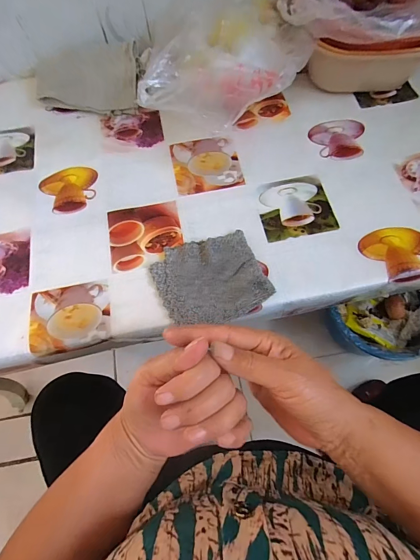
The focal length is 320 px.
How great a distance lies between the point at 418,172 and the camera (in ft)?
1.503

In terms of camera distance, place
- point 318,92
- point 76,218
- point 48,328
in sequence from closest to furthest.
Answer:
point 48,328
point 76,218
point 318,92

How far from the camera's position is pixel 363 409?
0.240 meters

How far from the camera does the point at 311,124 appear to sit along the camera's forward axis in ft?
1.654

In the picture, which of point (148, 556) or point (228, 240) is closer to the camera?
point (148, 556)

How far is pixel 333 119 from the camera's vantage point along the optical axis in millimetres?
508

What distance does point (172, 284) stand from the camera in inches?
15.59

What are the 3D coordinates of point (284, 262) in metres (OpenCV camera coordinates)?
(0.096, -0.022, 0.410)

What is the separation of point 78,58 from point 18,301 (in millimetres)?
410

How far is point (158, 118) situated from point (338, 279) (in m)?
0.378

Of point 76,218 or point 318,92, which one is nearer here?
point 76,218

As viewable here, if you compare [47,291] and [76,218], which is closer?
[47,291]

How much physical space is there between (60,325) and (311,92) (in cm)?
53.2

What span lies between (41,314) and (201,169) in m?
0.299

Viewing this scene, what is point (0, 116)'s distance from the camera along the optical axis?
21.18 inches

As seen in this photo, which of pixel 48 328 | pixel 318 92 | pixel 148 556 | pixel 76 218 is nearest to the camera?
pixel 148 556

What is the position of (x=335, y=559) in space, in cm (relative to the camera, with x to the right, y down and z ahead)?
(7.6, 17.0, 19.5)

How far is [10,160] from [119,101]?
0.196m

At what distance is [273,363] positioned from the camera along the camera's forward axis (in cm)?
23.5

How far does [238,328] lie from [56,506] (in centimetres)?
21.3

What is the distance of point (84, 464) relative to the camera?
0.914 feet

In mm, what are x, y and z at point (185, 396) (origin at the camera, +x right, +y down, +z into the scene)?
(-18, 84, 232)

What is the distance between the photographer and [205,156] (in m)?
0.490
